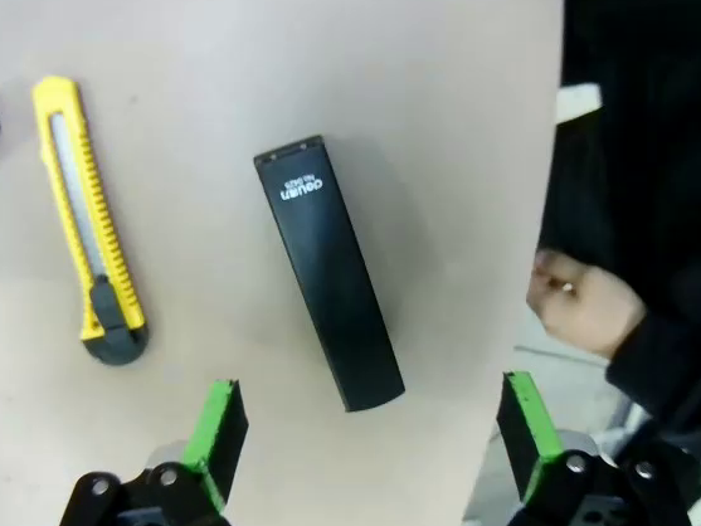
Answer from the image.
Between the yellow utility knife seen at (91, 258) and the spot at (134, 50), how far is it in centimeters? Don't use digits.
Ten centimetres.
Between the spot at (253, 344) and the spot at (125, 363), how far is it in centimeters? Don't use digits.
Seven centimetres.
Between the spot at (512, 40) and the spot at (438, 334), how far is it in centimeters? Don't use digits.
Sixteen centimetres.
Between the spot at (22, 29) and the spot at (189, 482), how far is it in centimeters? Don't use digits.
Twenty-two centimetres.
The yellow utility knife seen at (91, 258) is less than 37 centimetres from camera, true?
Yes.
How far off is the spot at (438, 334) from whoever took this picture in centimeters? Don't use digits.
Twenty-four centimetres.
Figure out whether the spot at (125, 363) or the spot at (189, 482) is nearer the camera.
The spot at (189, 482).
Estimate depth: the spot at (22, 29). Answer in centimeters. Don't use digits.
Sixteen centimetres.
